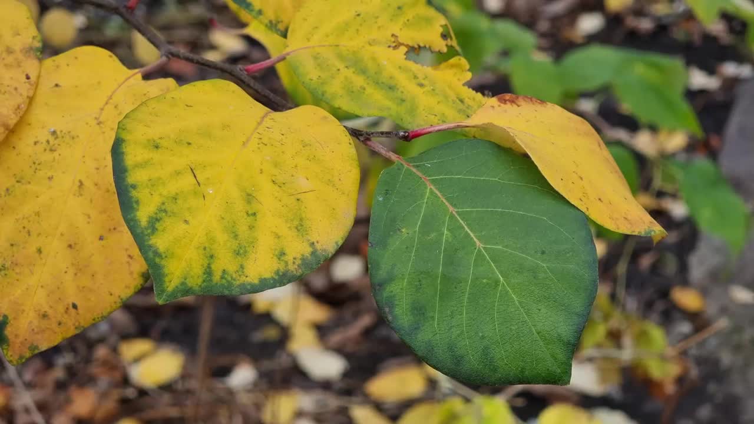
Need depth of the fallen leaf on ground at x=397, y=384 from the camera.
Answer: Close to 55.8 centimeters.
